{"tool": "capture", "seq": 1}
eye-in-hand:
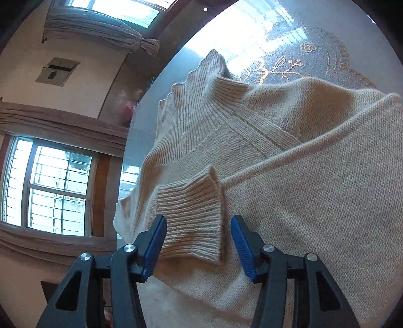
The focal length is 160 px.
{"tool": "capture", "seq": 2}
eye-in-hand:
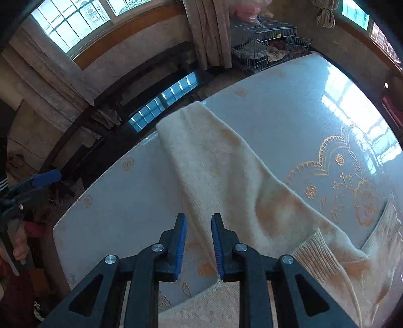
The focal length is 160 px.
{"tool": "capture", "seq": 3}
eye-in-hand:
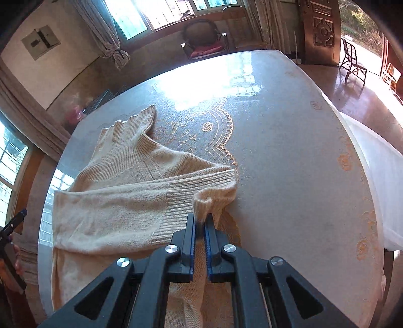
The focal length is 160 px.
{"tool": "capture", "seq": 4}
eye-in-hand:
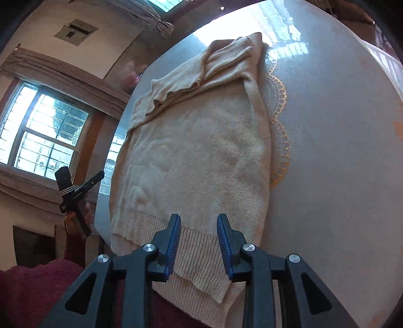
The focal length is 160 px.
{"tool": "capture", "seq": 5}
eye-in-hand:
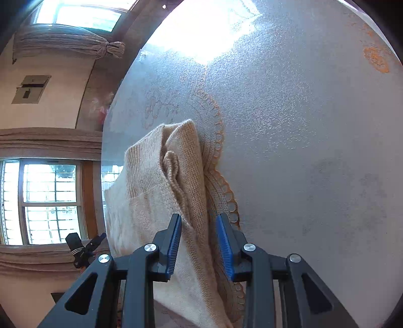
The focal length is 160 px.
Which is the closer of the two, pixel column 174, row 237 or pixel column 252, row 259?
Looks like pixel column 252, row 259.
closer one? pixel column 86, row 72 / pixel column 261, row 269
Pixel column 261, row 269, it seems.
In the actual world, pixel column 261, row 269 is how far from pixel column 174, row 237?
It comes to 5.9 cm.
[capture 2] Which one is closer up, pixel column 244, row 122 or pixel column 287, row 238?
Pixel column 287, row 238 is nearer the lens.
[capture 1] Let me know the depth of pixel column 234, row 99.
Somewhere near 15.7 cm.
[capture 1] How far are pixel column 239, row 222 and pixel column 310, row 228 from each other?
Around 5.2 cm.
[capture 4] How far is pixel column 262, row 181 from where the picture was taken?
I'd estimate 15.8 cm.
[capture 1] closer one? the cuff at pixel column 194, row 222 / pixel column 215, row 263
Looks like pixel column 215, row 263.
